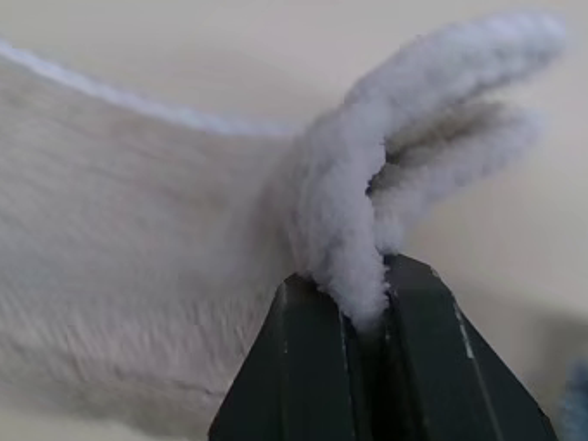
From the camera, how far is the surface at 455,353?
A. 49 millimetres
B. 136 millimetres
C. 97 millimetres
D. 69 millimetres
D.
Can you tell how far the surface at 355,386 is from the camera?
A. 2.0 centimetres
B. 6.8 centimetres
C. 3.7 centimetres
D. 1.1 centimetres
B.
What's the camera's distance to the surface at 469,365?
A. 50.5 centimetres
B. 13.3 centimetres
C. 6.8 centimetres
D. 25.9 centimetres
C.
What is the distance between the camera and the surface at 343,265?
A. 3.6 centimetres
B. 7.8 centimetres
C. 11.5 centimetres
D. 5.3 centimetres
B.
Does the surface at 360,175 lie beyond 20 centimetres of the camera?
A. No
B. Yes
A.
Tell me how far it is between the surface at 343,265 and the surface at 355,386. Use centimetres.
1.5 centimetres.
